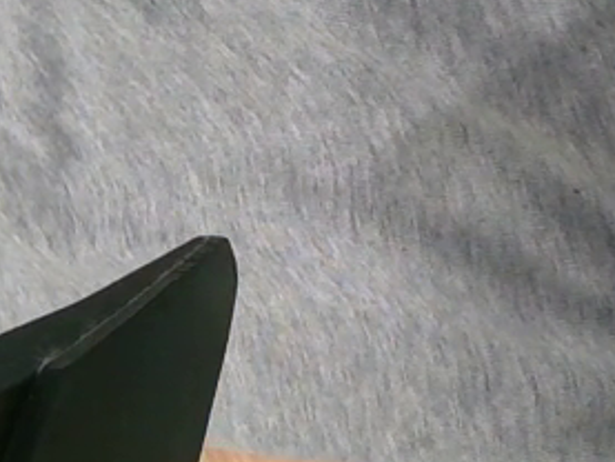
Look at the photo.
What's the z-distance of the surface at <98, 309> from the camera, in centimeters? 11.5 centimeters
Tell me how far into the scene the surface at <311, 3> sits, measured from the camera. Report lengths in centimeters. 16.6 centimeters
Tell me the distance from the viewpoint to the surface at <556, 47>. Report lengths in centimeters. 13.8 centimeters
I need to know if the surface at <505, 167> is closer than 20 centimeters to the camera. Yes
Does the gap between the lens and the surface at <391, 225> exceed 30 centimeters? No
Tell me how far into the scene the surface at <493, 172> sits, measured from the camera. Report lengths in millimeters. 158 millimeters
